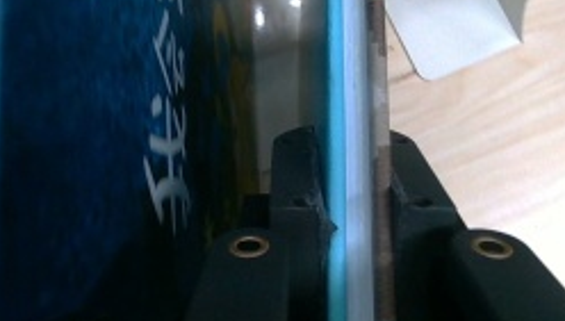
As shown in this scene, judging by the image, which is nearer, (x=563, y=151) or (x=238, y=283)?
(x=238, y=283)

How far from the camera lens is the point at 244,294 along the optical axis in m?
0.065

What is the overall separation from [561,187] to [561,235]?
0.034 meters

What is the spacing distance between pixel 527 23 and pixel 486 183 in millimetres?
130

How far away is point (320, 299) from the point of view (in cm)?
8.0

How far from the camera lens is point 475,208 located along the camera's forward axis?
345mm

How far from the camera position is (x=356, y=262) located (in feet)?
0.254

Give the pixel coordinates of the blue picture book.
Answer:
(96,89)

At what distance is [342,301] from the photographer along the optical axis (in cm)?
7.6

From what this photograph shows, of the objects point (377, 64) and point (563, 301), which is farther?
point (377, 64)

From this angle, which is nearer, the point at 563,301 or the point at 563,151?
the point at 563,301

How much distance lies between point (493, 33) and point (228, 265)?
355 mm

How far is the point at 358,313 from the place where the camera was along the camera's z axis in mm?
76

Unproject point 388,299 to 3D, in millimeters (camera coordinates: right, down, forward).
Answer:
(16, 21, 77)

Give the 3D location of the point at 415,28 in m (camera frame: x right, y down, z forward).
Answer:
(0.100, -0.100, 0.365)

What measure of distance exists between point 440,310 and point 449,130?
0.963ft

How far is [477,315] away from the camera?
0.209ft

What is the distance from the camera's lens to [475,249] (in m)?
0.073
